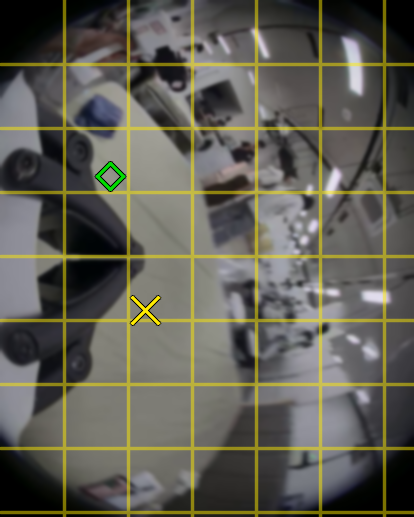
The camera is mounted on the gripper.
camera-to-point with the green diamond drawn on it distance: 37.1 cm.
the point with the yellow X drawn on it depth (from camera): 39.8 cm.
